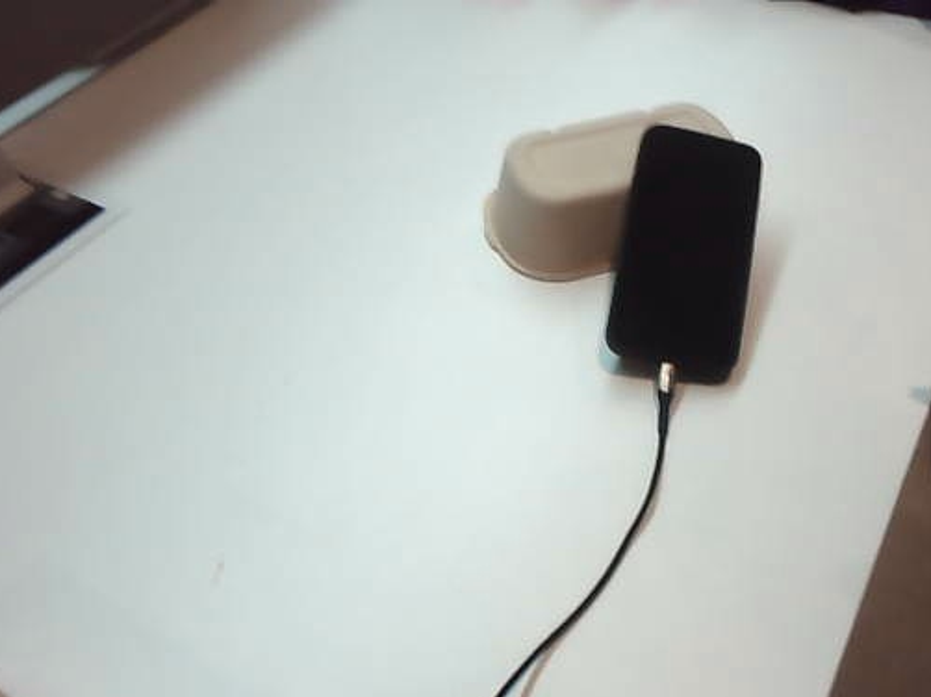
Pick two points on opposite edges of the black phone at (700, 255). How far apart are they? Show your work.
Real span ≈ 8.1 cm
Opposite edges: (621, 244), (749, 263)
Span in pixels = √((749 − 621)² + (263 − 244)²) = 129 px
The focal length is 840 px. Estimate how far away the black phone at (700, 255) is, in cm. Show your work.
Distance from the camera = focal length × real span ÷ span in pixels = 840 × 8.1 ÷ 129 = 52.7 cm
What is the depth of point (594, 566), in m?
0.432
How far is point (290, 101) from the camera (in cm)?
69.6
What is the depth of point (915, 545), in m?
1.269
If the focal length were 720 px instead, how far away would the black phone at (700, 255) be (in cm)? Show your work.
Distance from the camera = focal length × real span ÷ span in pixels = 720 × 8.1 ÷ 129 = 45.2 cm
